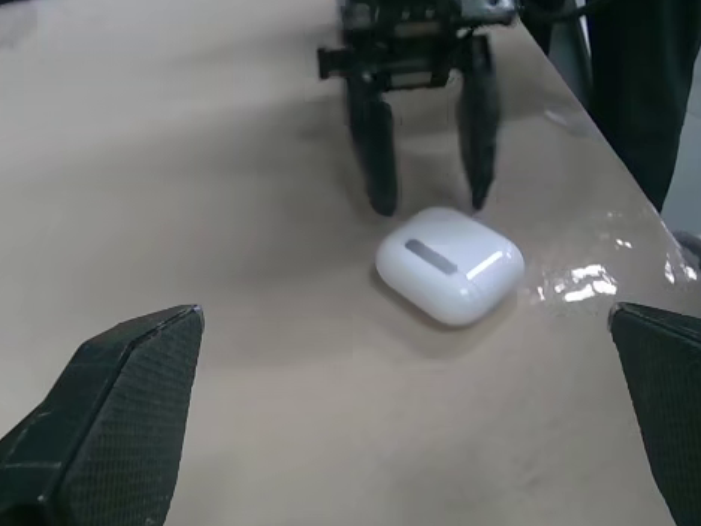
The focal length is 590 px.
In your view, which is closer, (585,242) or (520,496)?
(520,496)

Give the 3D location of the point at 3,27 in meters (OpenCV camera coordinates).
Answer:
(-0.297, -0.202, 0.511)

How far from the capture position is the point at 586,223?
0.789ft

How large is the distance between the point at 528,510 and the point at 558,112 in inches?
8.19

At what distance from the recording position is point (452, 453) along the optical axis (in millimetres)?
175

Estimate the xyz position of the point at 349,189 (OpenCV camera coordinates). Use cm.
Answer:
(-0.1, -3.4, 27.2)

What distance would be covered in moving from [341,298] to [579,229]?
0.10 m

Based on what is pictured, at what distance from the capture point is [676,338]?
8.0 cm

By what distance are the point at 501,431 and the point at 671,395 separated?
103 millimetres

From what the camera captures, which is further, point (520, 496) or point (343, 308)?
point (343, 308)

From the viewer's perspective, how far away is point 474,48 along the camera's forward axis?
250 mm

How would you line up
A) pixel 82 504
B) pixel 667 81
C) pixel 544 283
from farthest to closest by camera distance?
pixel 667 81
pixel 544 283
pixel 82 504

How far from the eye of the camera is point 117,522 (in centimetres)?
6.6

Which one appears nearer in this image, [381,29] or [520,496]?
[520,496]

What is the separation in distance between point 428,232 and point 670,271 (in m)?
0.09

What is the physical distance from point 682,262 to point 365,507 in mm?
151

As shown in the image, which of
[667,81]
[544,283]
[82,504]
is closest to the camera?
[82,504]

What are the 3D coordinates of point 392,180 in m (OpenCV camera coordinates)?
(0.018, -0.035, 0.250)

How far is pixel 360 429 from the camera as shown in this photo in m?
0.18

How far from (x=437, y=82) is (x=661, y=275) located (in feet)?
0.42

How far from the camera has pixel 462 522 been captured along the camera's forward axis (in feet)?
0.52

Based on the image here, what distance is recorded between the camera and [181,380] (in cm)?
9.2

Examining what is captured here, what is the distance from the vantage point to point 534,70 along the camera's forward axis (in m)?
0.33
